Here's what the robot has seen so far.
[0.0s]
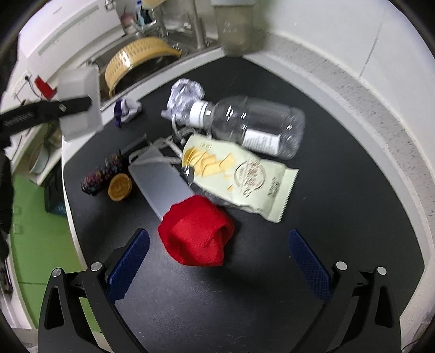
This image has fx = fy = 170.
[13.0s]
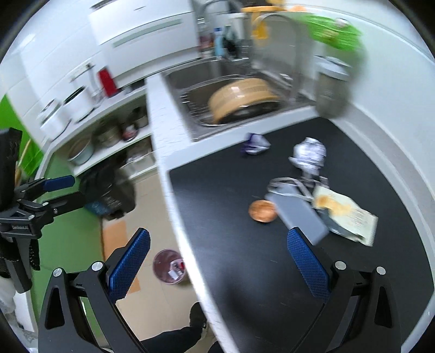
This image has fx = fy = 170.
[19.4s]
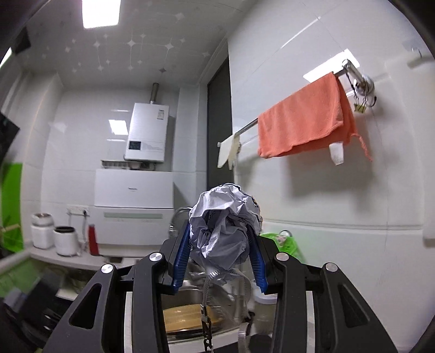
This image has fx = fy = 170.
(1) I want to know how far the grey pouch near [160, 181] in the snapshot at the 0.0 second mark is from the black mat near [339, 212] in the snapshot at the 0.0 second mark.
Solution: ~22.4cm
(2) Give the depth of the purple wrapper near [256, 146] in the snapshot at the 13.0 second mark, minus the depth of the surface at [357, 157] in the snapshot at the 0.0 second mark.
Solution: 12.9cm
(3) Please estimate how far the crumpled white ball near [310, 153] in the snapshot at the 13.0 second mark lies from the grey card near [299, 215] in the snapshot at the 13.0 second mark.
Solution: ~11.1cm
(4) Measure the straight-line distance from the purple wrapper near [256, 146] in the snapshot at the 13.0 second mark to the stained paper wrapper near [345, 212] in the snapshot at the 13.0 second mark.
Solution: ~20.5cm
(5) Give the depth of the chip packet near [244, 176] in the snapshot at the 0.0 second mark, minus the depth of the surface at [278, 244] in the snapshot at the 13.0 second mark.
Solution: -6.6cm
